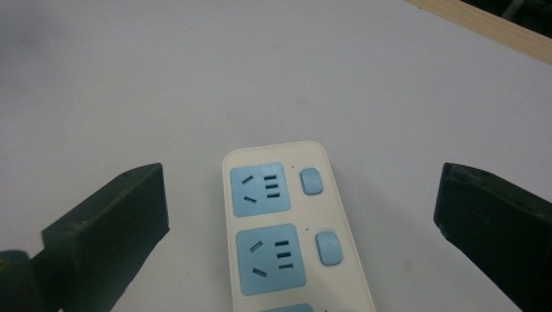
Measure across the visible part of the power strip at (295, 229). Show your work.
True span ≈ 6.8 cm
Edge pixels: (228, 236), (347, 225)
Span in the image = √((347 − 228)² + (236 − 225)²) = 120 px
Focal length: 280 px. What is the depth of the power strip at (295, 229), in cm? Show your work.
Depth = focal length × true span / span in the image = 280 × 6.8 / 120 = 15.9 cm
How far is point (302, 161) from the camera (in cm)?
18.5
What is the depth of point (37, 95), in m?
0.26
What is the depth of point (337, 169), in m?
0.21
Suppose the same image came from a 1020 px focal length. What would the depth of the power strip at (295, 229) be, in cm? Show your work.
Depth = focal length × true span / span in the image = 1020 × 6.8 / 120 = 57.8 cm
